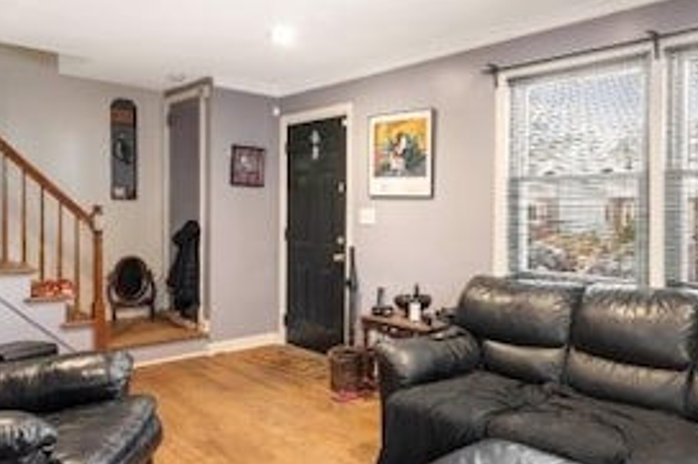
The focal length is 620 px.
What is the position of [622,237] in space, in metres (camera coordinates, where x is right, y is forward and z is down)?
(1.54, 3.26, 0.03)

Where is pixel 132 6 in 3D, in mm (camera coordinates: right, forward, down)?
(-1205, 3732, -1313)

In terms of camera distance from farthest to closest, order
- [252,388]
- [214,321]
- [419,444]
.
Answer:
[214,321] → [252,388] → [419,444]

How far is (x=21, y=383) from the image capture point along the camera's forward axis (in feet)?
9.02

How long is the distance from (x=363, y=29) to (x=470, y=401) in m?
2.47

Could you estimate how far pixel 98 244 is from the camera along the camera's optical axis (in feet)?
16.0

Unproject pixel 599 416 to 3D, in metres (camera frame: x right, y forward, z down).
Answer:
(1.07, 2.50, 0.77)

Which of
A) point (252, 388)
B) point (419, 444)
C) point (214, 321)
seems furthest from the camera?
point (214, 321)

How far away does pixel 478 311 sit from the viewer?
11.1 ft

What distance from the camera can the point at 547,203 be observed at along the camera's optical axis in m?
3.64

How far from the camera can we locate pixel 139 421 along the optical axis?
2.52m

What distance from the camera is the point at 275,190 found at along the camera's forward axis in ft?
19.5

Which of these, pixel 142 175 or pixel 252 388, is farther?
pixel 142 175

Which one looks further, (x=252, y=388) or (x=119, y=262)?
(x=119, y=262)

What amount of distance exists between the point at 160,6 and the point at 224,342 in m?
3.03

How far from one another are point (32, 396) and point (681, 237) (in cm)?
306

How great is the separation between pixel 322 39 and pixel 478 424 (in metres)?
2.81

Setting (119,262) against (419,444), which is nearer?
(419,444)

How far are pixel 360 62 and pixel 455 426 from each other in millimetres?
3137

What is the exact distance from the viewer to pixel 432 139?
4.35 meters

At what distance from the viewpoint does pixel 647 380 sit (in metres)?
2.64

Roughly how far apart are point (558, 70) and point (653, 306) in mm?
1547

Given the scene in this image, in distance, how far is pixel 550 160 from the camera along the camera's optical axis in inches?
142
